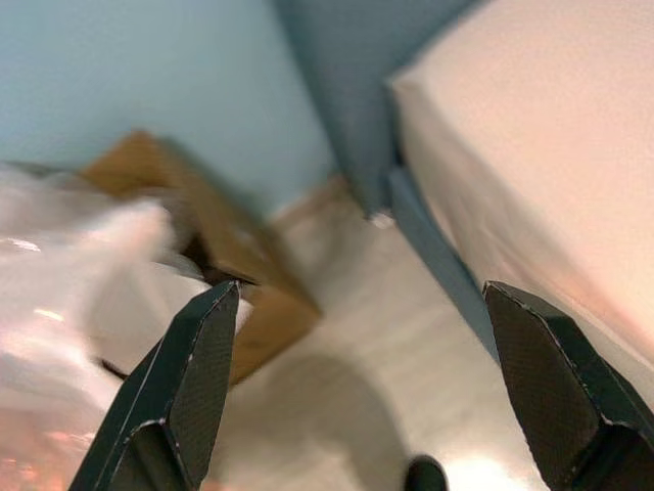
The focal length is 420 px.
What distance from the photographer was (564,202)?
316 millimetres

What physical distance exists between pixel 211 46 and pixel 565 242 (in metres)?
0.400

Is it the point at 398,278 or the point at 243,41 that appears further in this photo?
the point at 398,278

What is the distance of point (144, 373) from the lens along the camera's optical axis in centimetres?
7.4

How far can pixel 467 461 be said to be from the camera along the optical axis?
2.046ft

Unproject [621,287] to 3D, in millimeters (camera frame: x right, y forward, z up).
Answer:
(200, 280, -32)

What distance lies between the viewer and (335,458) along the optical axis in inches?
28.03

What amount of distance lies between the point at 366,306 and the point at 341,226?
0.563 feet

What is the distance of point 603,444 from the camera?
67 mm

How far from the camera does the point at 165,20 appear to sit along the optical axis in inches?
16.18

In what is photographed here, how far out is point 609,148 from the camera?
32.0 centimetres

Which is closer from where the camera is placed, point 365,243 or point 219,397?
point 219,397

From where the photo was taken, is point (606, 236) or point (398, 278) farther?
point (398, 278)

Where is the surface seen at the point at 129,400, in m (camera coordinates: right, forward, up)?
(-0.033, 0.069, -0.027)

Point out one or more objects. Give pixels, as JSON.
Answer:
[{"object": "brown cardboard box", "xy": [220, 257]}]

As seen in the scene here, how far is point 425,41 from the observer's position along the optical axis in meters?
0.442

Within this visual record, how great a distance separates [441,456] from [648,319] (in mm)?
464

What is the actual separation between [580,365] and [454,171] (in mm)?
335
